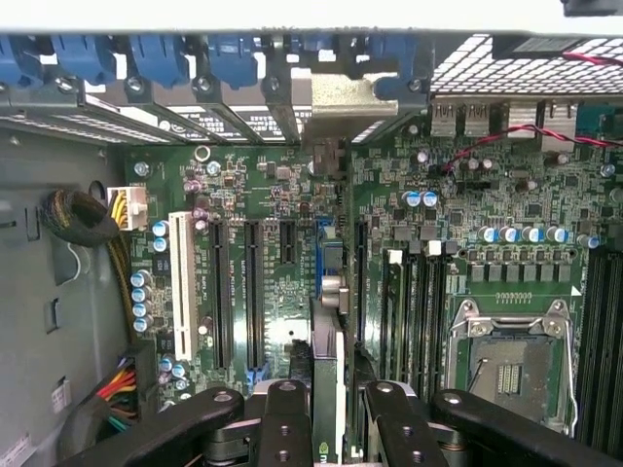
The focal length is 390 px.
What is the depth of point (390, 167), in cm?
22.1
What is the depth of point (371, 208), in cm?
22.4
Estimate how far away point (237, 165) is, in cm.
22.1
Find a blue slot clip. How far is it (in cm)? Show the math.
Location: (155, 59)
Edge pixels: (135, 62), (186, 58)
Size in the image = sqrt((186 - 135)^2 + (62 - 58)^2) = 51 px
Real size ≈ 1.3 cm
Depth = focal length * real size / size in the image = 390 * 1.3 / 51 = 9.9 cm
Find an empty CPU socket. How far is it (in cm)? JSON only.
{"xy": [507, 355], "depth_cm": 23.4}
